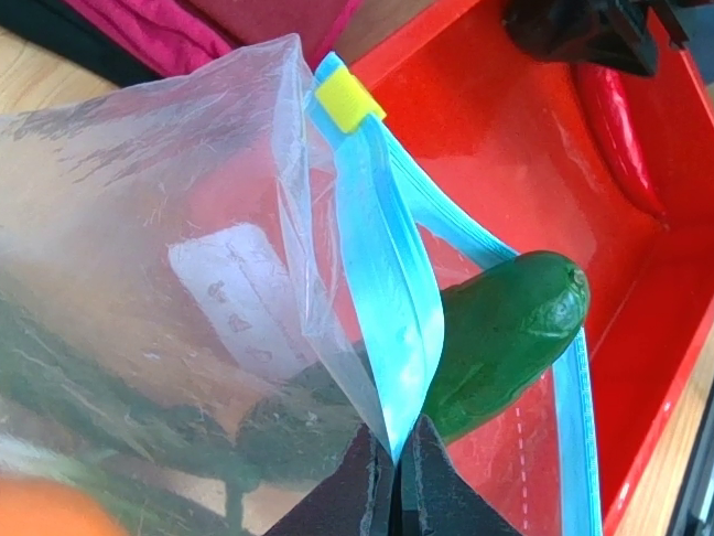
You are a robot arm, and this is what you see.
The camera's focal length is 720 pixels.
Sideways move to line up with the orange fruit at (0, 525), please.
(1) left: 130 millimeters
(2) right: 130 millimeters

(1) left: 130 millimeters

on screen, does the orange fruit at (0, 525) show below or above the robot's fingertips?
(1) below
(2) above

(1) below

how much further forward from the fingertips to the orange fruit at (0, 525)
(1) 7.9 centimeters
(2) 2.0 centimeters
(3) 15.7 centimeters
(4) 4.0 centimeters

(2) 2.0 centimeters

